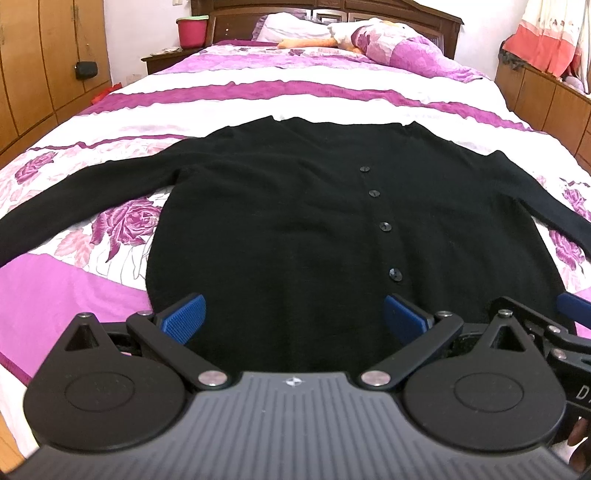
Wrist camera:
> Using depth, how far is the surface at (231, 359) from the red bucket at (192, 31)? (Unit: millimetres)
2172 millimeters
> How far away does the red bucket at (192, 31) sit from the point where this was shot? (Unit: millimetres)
1519 millimeters
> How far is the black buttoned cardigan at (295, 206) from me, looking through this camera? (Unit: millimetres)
271 millimeters
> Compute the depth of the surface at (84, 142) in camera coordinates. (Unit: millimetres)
421 millimeters
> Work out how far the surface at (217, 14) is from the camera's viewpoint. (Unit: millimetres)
1530 millimeters
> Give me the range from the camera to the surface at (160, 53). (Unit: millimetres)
1525 millimeters
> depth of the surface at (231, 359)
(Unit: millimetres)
165 millimeters
